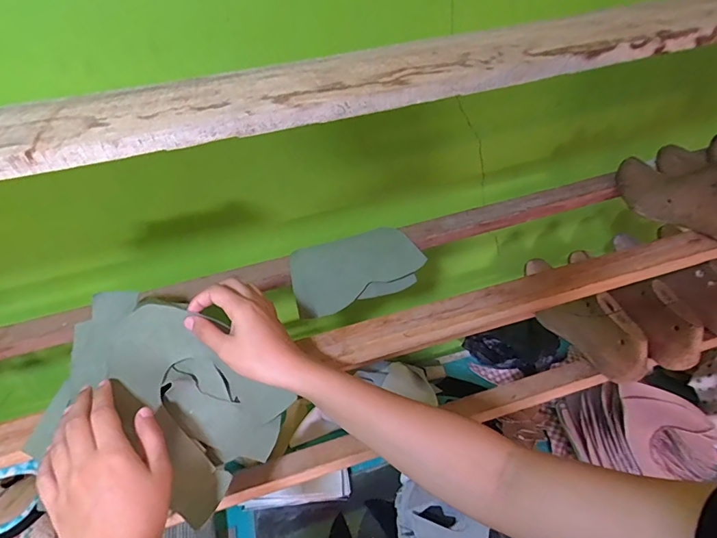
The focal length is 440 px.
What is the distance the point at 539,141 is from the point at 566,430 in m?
0.546

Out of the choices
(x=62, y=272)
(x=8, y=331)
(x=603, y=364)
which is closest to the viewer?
(x=8, y=331)

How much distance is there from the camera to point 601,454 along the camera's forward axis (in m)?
0.757

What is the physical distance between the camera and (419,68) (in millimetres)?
360

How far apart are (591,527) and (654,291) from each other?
0.475m

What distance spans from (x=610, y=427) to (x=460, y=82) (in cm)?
70.1

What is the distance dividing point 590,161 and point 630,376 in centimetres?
50.4

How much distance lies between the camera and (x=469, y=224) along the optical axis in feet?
2.025

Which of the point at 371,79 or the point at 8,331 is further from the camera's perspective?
the point at 8,331

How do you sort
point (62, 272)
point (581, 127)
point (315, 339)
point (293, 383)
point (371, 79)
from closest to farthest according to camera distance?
1. point (371, 79)
2. point (293, 383)
3. point (315, 339)
4. point (62, 272)
5. point (581, 127)

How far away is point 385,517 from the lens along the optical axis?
732 mm

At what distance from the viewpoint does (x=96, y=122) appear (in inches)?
12.46

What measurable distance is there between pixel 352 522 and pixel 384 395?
18.55 inches

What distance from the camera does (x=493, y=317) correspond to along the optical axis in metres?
0.491

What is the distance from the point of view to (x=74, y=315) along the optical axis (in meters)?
0.547

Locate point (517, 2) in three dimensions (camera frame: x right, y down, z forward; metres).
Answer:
(0.274, -0.459, 0.756)

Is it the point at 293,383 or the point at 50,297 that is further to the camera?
the point at 50,297

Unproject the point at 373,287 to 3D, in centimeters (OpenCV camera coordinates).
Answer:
(1.9, 2.3, 56.6)

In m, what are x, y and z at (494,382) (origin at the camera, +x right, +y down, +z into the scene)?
(0.292, 0.245, 0.942)

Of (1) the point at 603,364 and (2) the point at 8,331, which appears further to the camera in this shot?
(1) the point at 603,364

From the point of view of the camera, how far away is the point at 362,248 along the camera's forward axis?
58.6cm

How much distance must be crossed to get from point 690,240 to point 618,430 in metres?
0.378

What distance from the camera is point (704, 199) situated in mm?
540
